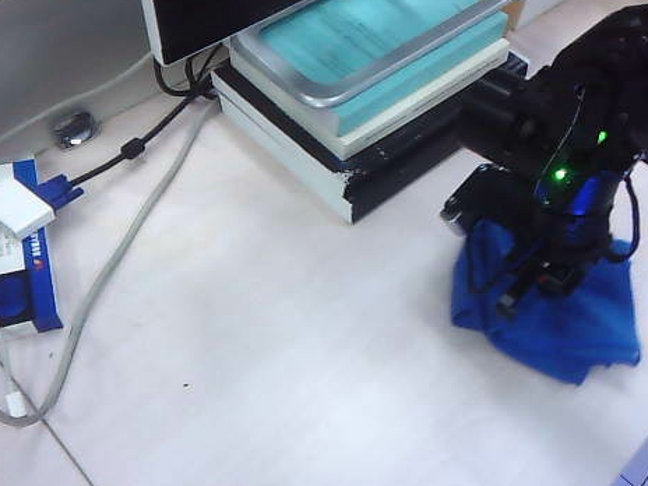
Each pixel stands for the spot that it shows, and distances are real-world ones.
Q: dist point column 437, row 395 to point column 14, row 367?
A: 35.3 cm.
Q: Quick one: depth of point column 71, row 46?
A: 62.3 cm.
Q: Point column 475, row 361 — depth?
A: 55.4 cm.
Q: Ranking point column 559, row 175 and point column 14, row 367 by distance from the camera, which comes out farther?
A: Point column 14, row 367.
